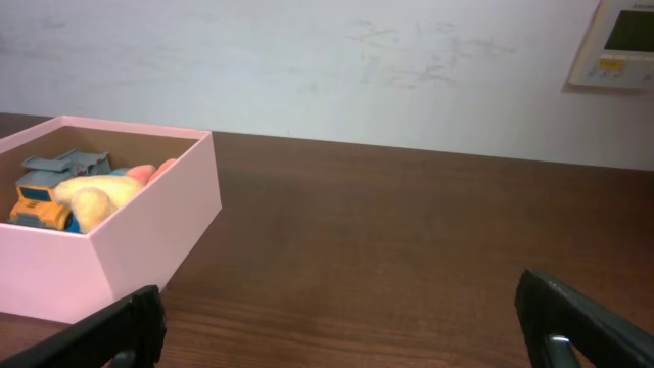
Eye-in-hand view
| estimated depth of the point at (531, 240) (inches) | 15.7 |
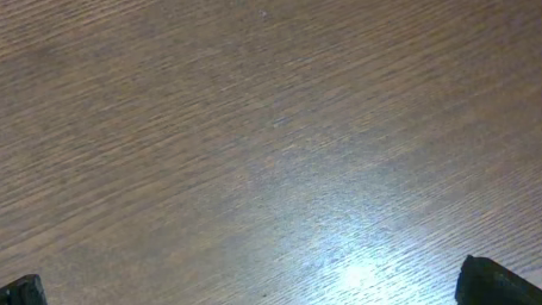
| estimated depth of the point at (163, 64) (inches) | 8.3 |
